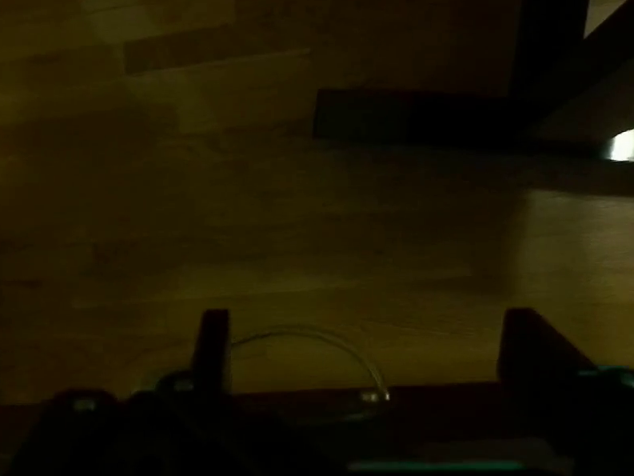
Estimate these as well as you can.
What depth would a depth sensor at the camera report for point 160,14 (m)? 1.020 m
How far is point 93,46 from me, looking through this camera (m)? 1.031 m
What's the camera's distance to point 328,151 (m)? 0.985 m
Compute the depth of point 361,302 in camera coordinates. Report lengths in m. 0.980 m
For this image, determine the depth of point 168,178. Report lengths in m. 1.012 m
